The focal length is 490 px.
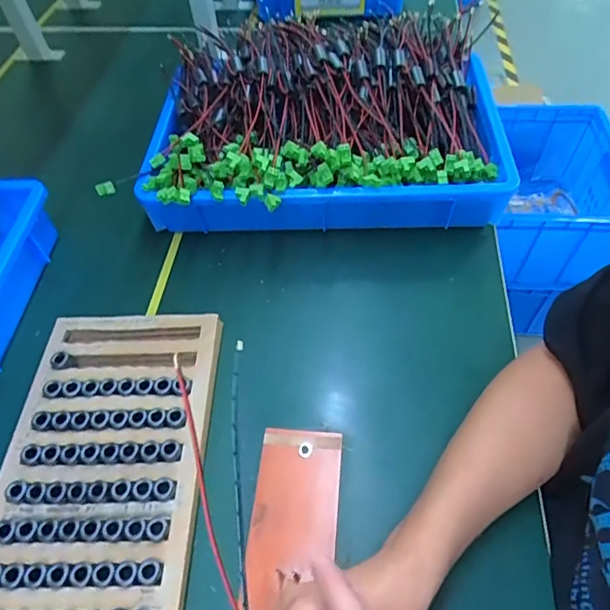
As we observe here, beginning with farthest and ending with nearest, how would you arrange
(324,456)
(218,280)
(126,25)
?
(126,25) > (218,280) > (324,456)

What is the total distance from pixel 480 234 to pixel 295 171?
0.769 feet

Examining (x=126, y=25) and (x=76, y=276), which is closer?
(x=76, y=276)

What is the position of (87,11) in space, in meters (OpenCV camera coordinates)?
(-0.395, -0.532, 0.885)

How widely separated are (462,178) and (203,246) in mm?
312

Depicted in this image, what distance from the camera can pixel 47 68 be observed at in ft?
2.726

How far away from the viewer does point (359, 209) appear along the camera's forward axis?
0.548 metres

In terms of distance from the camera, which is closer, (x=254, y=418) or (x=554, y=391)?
(x=554, y=391)

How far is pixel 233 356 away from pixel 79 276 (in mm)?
231

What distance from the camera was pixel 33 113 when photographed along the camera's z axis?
70.1 cm

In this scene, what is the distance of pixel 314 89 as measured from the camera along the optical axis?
561 mm

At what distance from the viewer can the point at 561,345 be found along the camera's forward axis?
39.9 cm

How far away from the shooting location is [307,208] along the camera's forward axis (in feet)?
1.808

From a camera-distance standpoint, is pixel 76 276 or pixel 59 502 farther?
pixel 76 276

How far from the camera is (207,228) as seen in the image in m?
0.591

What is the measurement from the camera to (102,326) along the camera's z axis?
20.28 inches

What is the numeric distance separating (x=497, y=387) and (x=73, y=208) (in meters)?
0.549

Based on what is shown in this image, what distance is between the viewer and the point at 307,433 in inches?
17.86

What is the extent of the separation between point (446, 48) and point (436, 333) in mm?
353

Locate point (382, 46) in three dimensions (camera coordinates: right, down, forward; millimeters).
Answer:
(92, -309, 580)

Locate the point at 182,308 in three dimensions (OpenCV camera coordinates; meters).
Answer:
(-0.138, 0.004, 0.554)

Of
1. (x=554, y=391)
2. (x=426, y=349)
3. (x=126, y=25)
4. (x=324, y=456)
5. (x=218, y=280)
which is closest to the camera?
(x=554, y=391)

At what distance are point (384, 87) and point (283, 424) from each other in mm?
401
